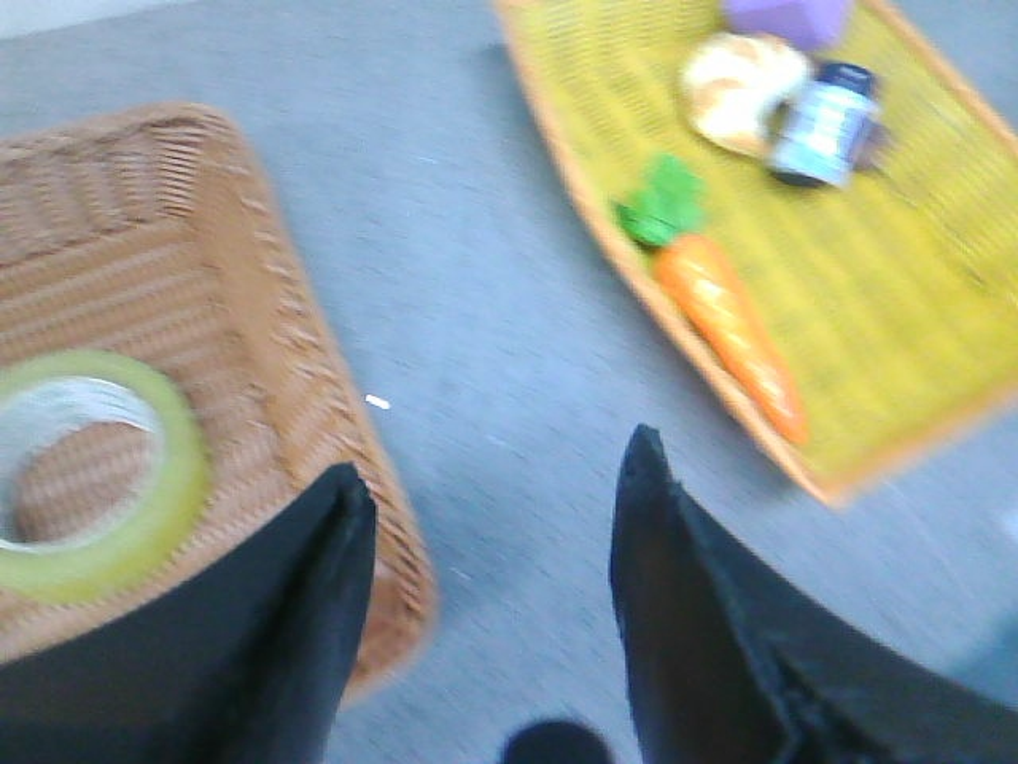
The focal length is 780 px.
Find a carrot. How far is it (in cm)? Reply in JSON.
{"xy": [694, 271], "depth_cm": 47.0}
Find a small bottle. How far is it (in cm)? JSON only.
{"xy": [832, 118], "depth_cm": 51.6}
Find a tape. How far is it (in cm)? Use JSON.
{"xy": [58, 393], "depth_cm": 36.4}
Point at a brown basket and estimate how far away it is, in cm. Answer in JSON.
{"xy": [147, 250], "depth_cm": 45.9}
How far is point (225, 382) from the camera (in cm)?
42.5
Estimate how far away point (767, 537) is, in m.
0.44
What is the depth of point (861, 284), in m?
0.53
